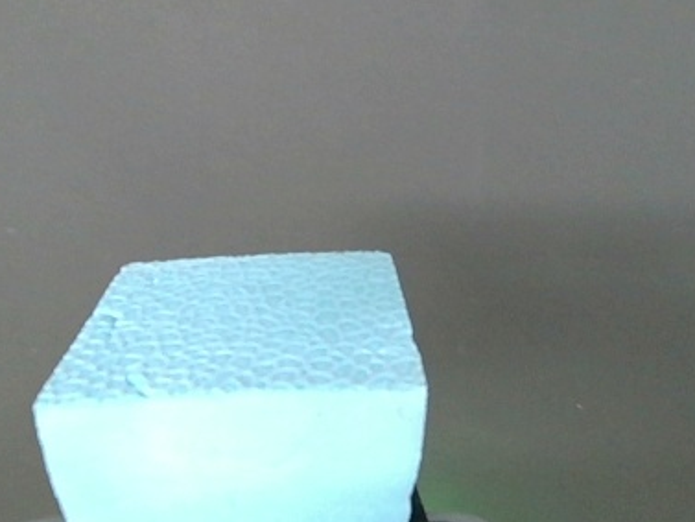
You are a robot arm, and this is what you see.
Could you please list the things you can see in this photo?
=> I can see a pale blue foam-like block, a plain grey-brown surface, and a small dark object partly visible at the bottom edge.
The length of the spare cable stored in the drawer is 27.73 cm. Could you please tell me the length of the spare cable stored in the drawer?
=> It is 27.73 cm.
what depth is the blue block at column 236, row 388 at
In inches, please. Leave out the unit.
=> 4.2
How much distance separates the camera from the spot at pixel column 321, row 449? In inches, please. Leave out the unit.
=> 4.3
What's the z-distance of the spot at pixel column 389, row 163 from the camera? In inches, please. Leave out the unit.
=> 21.6
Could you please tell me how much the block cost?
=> Sorry, I can't tell from a photo.
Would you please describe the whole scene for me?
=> A light blue-tinted block with a bumpy, foam-like top sits in the lower left part of the view, with its front face brightly lit. Behind it is a plain grey-brown surface with a soft shadow on the right. At the bottom edge there is a bit of something dark and a faint green glow.
